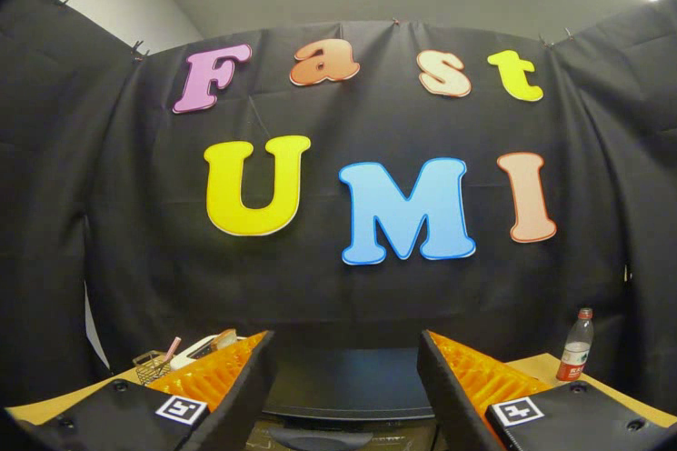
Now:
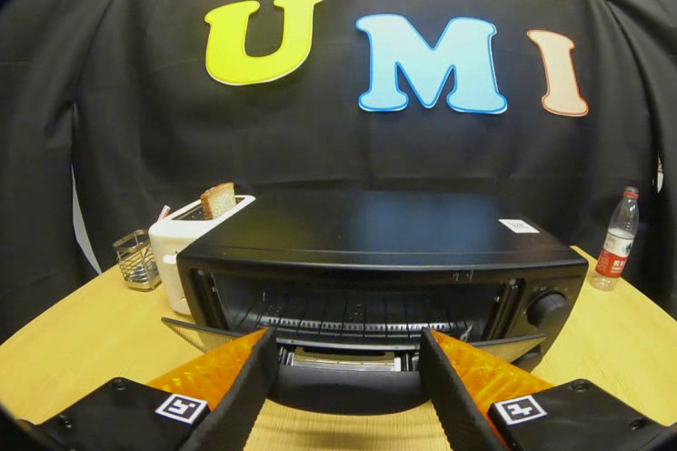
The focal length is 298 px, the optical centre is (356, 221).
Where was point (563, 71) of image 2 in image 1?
[532, 194]
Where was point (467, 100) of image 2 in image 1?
[439, 248]
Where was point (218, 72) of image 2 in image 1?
[219, 219]
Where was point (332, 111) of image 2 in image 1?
[319, 263]
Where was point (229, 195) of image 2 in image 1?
[232, 340]
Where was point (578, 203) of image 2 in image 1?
[552, 313]
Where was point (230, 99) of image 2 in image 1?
[230, 243]
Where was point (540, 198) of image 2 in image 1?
[510, 322]
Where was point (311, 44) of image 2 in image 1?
[299, 198]
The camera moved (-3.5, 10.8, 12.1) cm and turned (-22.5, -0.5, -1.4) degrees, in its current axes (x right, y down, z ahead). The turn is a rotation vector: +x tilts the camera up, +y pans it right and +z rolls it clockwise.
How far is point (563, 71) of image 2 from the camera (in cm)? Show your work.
In image 1: (532, 194)
Lens distortion: too large to triangulate
Estimated depth ≈ 57.7 cm
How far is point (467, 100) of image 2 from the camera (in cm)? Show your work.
In image 1: (439, 248)
Lens distortion: too large to triangulate
Estimated depth ≈ 62.3 cm
